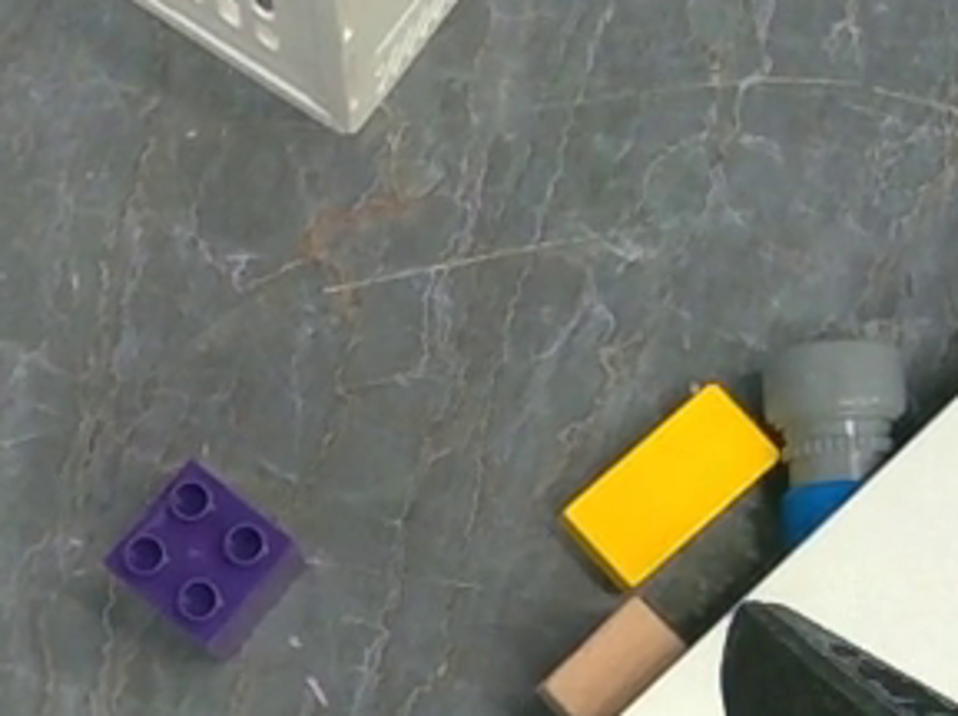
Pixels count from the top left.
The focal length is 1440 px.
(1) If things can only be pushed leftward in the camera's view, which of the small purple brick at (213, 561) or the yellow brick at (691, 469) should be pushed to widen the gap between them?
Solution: the small purple brick
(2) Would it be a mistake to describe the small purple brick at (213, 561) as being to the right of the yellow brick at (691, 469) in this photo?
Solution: yes
